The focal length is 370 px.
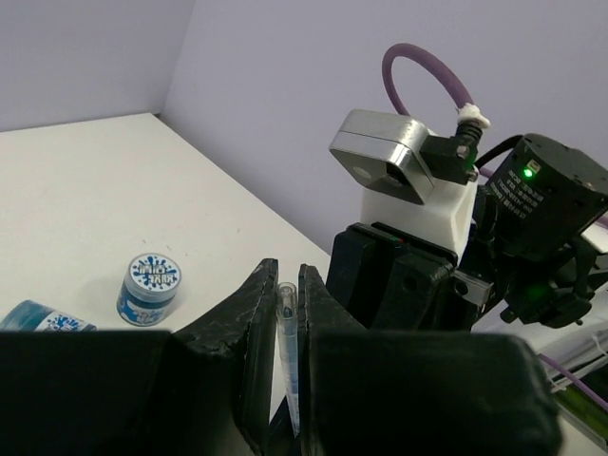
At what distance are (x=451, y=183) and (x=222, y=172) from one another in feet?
2.287

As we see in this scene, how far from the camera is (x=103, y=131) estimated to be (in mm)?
714

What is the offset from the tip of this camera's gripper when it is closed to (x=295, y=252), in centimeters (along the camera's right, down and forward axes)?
(-1.0, 2.4, 58.7)

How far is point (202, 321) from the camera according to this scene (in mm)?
88

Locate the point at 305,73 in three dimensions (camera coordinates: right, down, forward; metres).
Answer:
(0.003, -0.302, 0.711)

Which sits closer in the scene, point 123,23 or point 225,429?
point 225,429

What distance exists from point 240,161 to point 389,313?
2.379 feet

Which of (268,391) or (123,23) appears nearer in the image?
(268,391)

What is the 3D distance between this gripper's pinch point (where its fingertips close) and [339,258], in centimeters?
4.9

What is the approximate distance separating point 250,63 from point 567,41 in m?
0.539

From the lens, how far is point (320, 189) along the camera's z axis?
0.783 meters

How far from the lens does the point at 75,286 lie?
46.4cm

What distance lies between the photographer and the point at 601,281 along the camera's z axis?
25.8 centimetres

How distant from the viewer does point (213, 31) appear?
2.500 ft

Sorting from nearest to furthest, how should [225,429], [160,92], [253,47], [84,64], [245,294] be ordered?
1. [225,429]
2. [245,294]
3. [84,64]
4. [253,47]
5. [160,92]

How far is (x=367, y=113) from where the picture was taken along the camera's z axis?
171mm

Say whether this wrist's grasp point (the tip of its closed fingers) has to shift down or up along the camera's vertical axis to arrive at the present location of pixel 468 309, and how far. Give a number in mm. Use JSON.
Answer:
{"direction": "down", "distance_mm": 19}

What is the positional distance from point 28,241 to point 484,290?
536 mm

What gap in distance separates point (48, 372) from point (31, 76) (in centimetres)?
72.2

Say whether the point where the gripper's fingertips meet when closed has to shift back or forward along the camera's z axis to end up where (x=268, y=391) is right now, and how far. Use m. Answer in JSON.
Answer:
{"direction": "back", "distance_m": 0.027}

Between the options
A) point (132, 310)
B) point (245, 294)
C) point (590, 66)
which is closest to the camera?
point (245, 294)

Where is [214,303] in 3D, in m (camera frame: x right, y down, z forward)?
(-0.132, 0.106, 0.550)

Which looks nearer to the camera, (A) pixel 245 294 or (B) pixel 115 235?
(A) pixel 245 294

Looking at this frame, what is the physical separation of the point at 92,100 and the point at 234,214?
1.123 ft

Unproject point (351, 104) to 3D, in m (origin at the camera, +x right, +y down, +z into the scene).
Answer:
(0.088, -0.238, 0.695)

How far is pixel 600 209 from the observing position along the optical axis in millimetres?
185

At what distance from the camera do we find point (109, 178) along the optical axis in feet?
2.076
